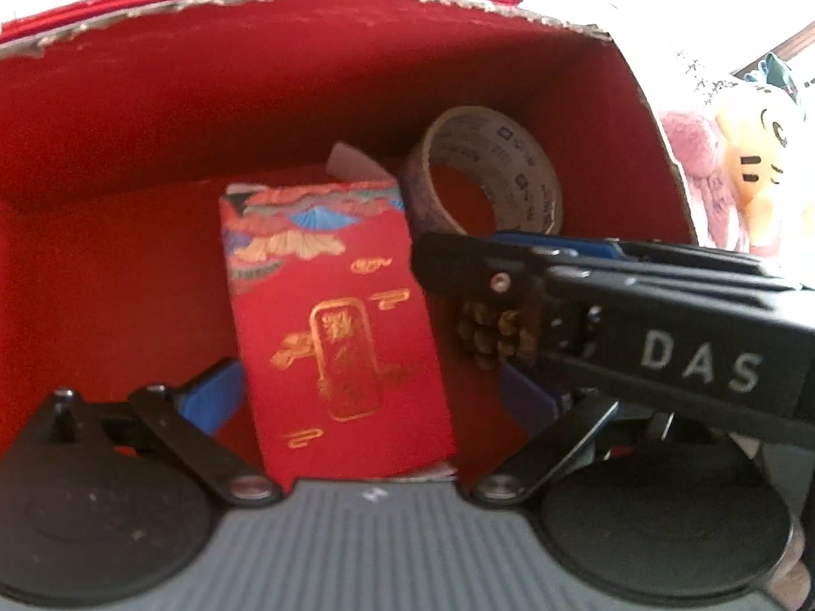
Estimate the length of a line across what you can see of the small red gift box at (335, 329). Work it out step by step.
Actual size ≈ 8.0 cm
Endpoints: (240, 348), (426, 312)
Apparent size = √((426 - 240)² + (348 - 312)²) = 189 px
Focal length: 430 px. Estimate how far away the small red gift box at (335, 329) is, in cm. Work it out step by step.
Distance = focal length × actual size / apparent size = 430 × 8.0 / 189 = 18.2 cm
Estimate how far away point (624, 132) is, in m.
0.166
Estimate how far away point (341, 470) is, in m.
0.156
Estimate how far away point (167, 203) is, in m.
0.206
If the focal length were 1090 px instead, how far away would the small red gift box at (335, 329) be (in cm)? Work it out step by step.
Distance = focal length × actual size / apparent size = 1090 × 8.0 / 189 = 46.1 cm
